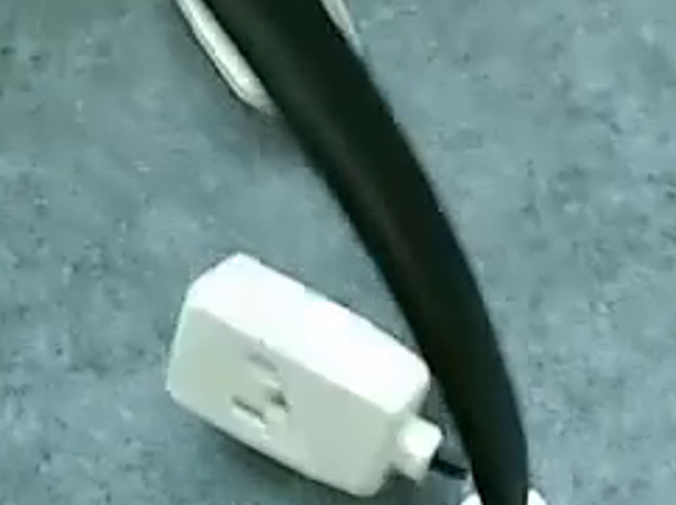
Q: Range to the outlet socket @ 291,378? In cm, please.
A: 24.9 centimetres
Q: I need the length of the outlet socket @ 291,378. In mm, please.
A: 54 millimetres
